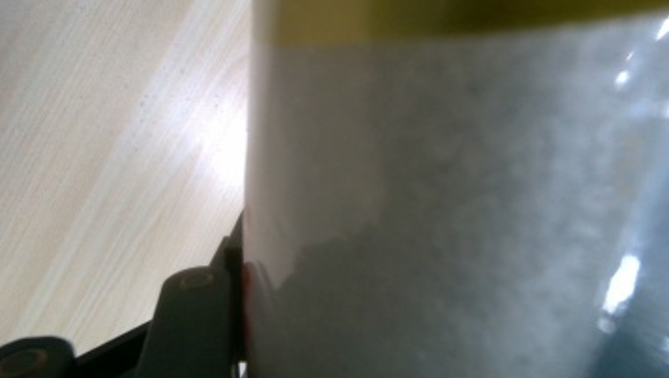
(1) Pixel (94, 289) closer than pixel (141, 6)? Return a boolean.
Solution: false
(2) Is the distance from the camera to pixel (193, 161) greater than the distance to pixel (169, 47)? Return a boolean.
Solution: true
(3) Give me the range from the camera to pixel (29, 126).
Solution: 6.2 inches
(4) Of the two, pixel (38, 178) and pixel (192, 150), which is closest to the camera?
Solution: pixel (38, 178)
(5) Q: distance between pixel (193, 161) and pixel (94, 289)?
Solution: 3.7 inches
(6) Can you measure pixel (141, 6) to pixel (38, 178)?
Solution: 3.5 inches
(7) How far is pixel (29, 126) away from pixel (192, 150)?
Solution: 4.1 inches
